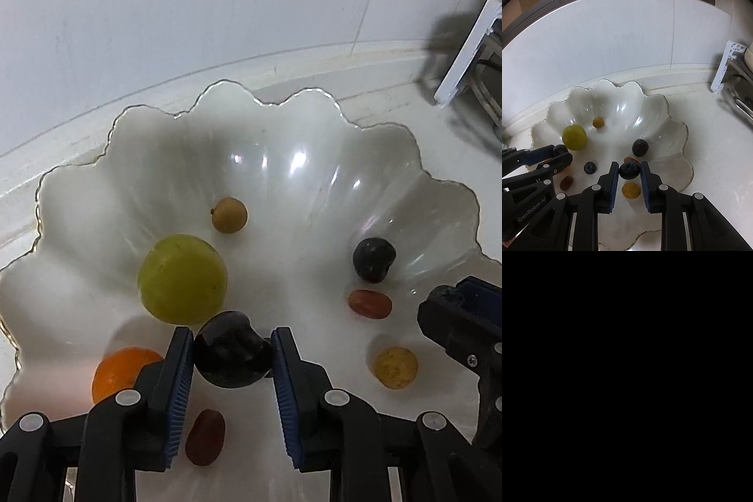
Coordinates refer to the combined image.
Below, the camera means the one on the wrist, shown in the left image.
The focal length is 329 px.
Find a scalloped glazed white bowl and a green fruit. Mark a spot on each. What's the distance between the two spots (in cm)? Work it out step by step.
Scalloped glazed white bowl: at (64, 190), depth ≈ 15.7 cm
Green fruit: at (182, 277), depth ≈ 15.8 cm
Offset in the image plane ≈ 7.9 cm
Depth offset = 15.8 - 15.7 = 0.1 cm
Straight-line distance = √(offset in the image plane² + depth offset²) = √(7.9² + 0.1²) = 7.9 cm
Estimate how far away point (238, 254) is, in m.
0.21
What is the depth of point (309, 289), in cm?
20.4
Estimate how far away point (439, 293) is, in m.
0.13
